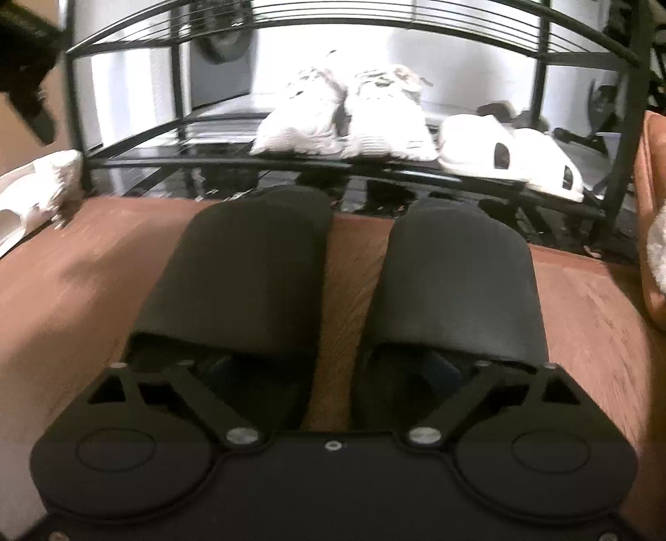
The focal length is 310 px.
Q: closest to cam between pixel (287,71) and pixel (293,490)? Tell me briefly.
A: Of pixel (287,71) and pixel (293,490), the lower depth value goes to pixel (293,490).
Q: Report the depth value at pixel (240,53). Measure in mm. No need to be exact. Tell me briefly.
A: From the lens, pixel (240,53) is about 1209 millimeters away.
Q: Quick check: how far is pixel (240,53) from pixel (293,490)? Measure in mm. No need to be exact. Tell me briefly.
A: Between pixel (240,53) and pixel (293,490), the distance is 1683 millimeters.
